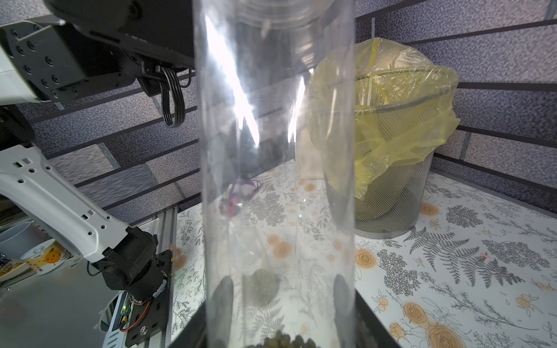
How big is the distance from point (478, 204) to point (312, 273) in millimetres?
556

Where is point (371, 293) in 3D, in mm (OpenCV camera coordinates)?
(156, 189, 336)

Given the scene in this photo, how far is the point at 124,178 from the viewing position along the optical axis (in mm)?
605

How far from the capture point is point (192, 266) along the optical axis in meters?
0.472

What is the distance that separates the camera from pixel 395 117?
10.37 inches

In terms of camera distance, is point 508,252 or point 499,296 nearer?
point 499,296

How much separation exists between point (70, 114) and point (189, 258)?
46.0cm

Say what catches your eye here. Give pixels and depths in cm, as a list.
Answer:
- tall jar [271, 150]: 6.0 cm

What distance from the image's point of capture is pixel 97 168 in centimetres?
56.8

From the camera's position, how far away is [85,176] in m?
0.563

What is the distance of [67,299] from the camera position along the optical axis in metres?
0.478

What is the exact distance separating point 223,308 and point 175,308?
17.34 inches

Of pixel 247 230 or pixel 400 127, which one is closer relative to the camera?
pixel 247 230

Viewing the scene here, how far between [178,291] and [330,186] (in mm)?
491

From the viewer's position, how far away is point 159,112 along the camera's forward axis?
1.893ft

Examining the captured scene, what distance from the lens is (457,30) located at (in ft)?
1.392

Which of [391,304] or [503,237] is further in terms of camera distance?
[503,237]

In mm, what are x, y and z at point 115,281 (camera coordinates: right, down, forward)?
(-305, 181, 358)
